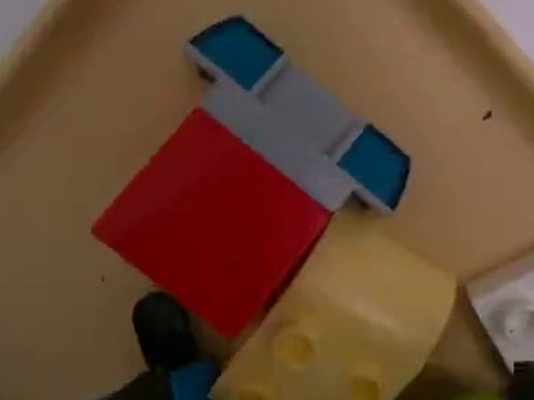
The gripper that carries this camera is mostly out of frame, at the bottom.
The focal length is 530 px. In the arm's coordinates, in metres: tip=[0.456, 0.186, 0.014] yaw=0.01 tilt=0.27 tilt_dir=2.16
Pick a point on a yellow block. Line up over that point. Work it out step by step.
Yellow block: pixel (348, 326)
Going straight down, the gripper lands at: (352, 361)
Error right in the image ≈ 0.000 m
Error up in the image ≈ 0.007 m
Image right, in the arm's axes = (cos(yaw), sin(yaw)) = (cos(0.01), sin(0.01)) = (1.000, 0.010)
Image up, in the arm's axes = (-sin(yaw), cos(yaw)) = (-0.010, 1.000)
Move = error right × image right + error up × image up = 0.000 × (1.000, 0.010) + 0.007 × (-0.010, 1.000) = (0.000, 0.007) m
Target = tip + move = (0.456, 0.186) + (0.000, 0.007) = (0.456, 0.193) m
Distance to move = √(0.000² + 0.007²) = 0.007 m
Lined up to begin with (within 0.02 m)? 0.007 < 0.02, so yes
